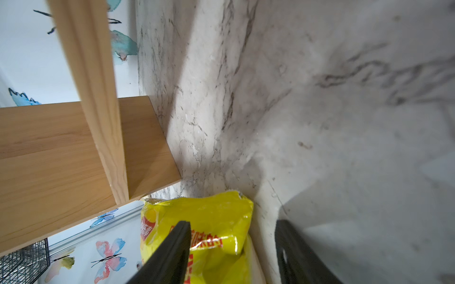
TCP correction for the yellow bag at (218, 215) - left: 0.007 m, then up: 0.001 m
